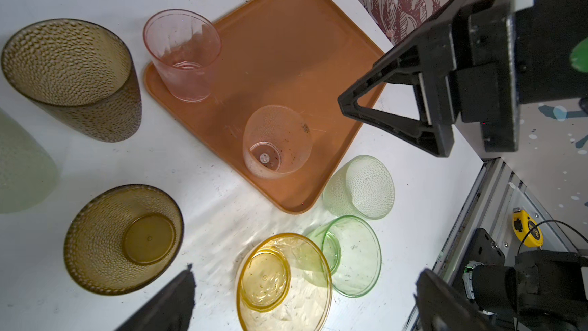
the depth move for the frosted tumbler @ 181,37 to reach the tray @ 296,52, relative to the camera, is farther
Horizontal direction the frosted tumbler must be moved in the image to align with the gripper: right.
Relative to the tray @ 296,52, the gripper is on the right.
